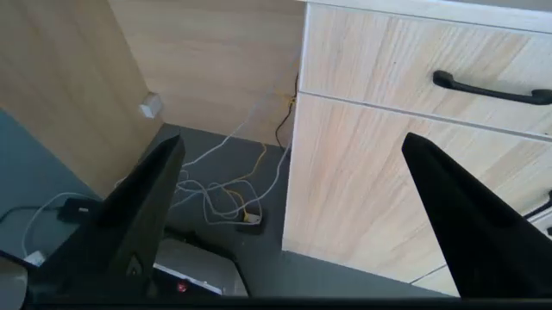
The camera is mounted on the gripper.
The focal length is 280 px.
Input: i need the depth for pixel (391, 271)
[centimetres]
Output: 92.4 centimetres
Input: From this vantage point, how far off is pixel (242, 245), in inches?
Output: 44.4 inches
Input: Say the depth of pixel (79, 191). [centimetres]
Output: 126.3 centimetres
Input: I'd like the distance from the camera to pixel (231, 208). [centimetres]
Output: 121.2 centimetres
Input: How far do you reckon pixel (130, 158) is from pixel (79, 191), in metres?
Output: 0.274 metres
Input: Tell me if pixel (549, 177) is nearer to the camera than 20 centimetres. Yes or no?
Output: No
